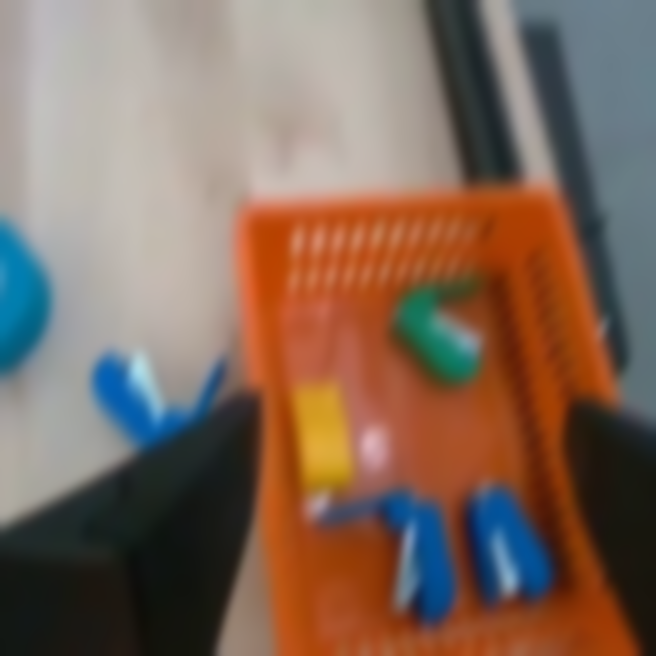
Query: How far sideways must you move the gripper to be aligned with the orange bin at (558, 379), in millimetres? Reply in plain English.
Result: Something like 60 mm right.
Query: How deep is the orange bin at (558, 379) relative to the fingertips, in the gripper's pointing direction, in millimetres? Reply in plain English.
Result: The orange bin at (558, 379) is 101 mm ahead.
